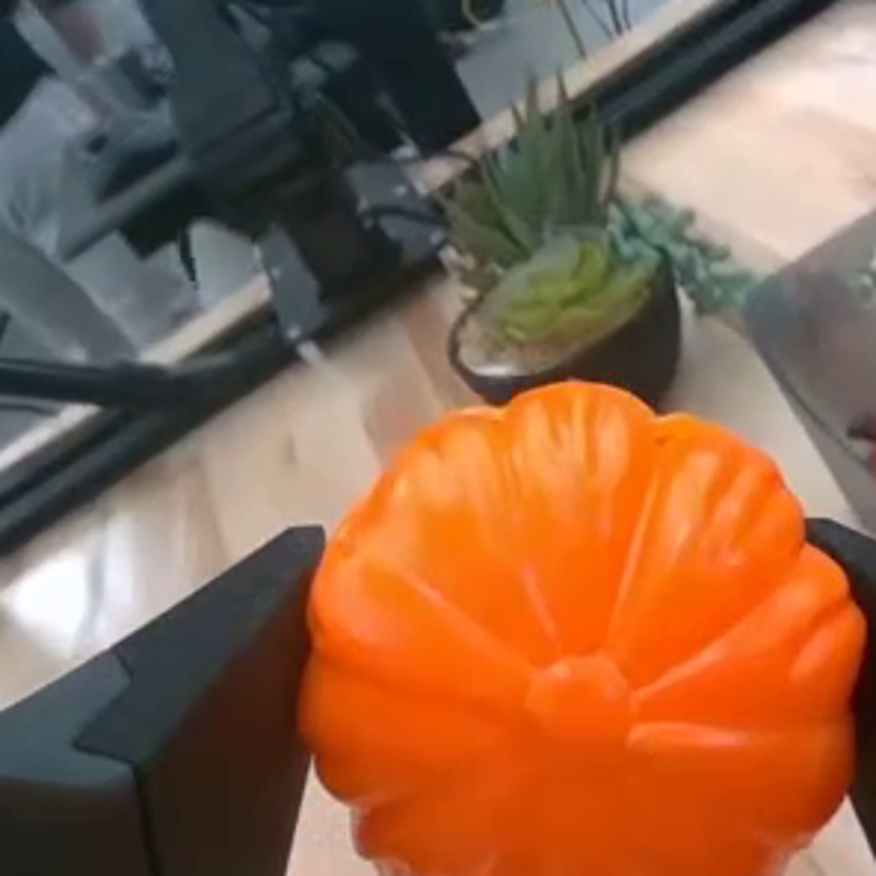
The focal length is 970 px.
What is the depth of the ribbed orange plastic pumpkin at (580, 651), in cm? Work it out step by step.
Actual span ≈ 5.1 cm
Endpoints: (309, 651), (865, 651)
Span in pixels = 865 - 309 = 556 px
Distance from the camera = focal length · actual span / span in pixels = 970 · 5.1 / 556 = 8.9 cm
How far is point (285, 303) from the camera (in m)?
0.643
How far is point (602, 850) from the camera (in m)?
0.084
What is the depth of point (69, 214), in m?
0.966
